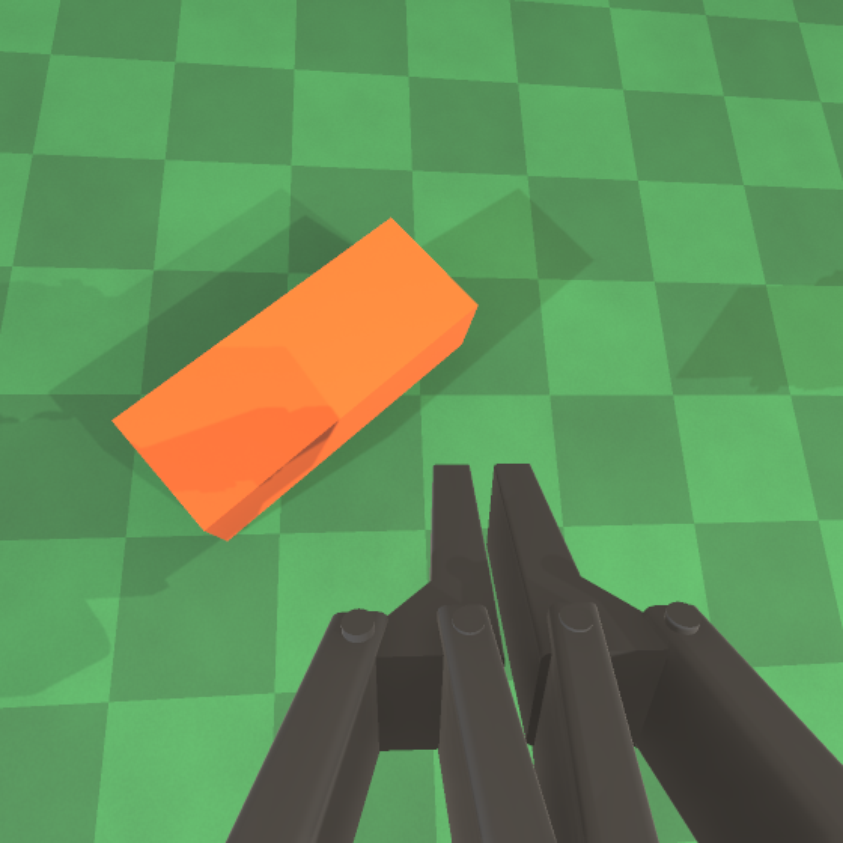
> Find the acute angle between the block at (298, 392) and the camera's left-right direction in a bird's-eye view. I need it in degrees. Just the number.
43
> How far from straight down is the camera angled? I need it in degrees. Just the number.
18
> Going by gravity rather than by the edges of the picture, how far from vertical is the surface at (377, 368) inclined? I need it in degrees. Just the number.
90
